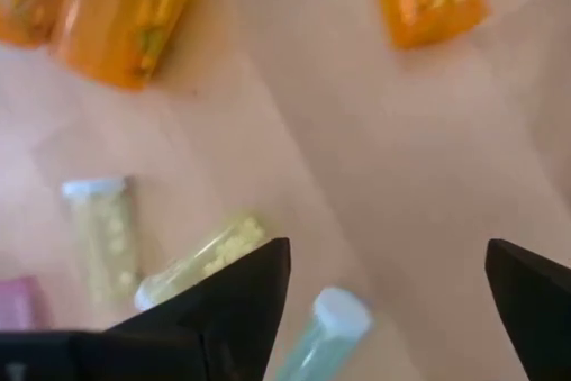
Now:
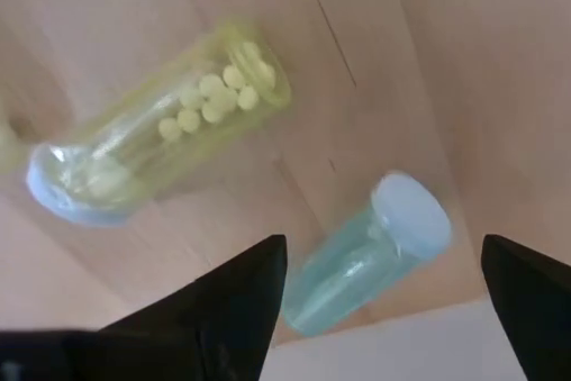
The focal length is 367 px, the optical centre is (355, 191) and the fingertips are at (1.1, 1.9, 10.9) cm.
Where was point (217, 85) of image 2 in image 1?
[234, 243]
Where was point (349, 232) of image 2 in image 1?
[303, 342]
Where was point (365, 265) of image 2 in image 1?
[314, 353]
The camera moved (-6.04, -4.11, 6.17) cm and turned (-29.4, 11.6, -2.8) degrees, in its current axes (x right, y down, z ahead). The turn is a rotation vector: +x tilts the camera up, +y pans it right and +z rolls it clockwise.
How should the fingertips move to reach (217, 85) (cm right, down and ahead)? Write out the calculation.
Same point in image 1: (234, 243)
Lens distortion: small
With the camera's turn undone = (234, 243) rotated by (29.4, -11.6, 2.8) degrees = (133, 33)
Disparity in x = 133 − 217 = -84 px
Pixels from centre = 133 − 355 = -222 px
Depth = (focal length × move right − pixels from centre × move ahead) ÷ disparity = (367 × (-6.04) − (-222) × 6.17) ÷ (-84) = (-2216.68 − (-1369.74)) ÷ (-84) = -846.94 ÷ (-84) = 10.1 cm
Right of the camera = (x − centre x) × depth ÷ focal length = (217 − 355) × 10.1 ÷ 367 = -3.8 cm
Down from the camera = (y − centre y) × depth ÷ focal length = (85 − 191) × 10.1 ÷ 367 = -2.9 cm
Offset = (right, down, depth) − fingertips = (-3.8, -2.9, 10.1) − (1.1, 1.9, 10.9) = (-4.9, -4.8, -0.8) cm
Is that point where the fingertips would close? no
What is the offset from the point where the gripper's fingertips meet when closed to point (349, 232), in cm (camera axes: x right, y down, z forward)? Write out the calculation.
Same point in image 1: (303, 342)
Lens distortion: small
With the camera's turn undone = (303, 342) rotated by (29.4, -11.6, 2.8) degrees = (226, 143)
Disparity in x = 226 − 349 = -123 px
Pixels from centre = 226 − 355 = -129 px
Depth = (focal length × move right − pixels from centre × move ahead) ÷ disparity = (367 × (-6.04) − (-129) × 6.17) ÷ (-123) = (-2216.68 − (-795.93)) ÷ (-123) = -1420.75 ÷ (-123) = 11.6 cm
Right of the camera = (x − centre x) × depth ÷ focal length = (349 − 355) × 11.6 ÷ 367 = -0.2 cm
Down from the camera = (y − centre y) × depth ÷ focal length = (232 − 191) × 11.6 ÷ 367 = 1.3 cm
Offset = (right, down, depth) − fingertips = (-0.2, 1.3, 11.6) − (1.1, 1.9, 10.9) = (-1.3, -0.6, 0.7) cm
Is that point where the fingertips would close? maybe
